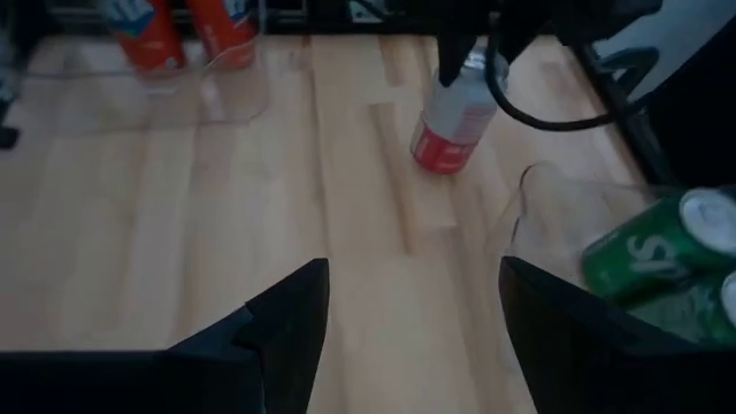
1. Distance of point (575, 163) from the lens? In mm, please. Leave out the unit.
450
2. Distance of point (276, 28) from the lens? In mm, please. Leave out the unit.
500
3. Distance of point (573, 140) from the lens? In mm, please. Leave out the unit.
468
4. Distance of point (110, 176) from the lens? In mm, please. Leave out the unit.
379
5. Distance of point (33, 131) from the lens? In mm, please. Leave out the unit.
395
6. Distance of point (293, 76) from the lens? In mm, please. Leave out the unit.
473
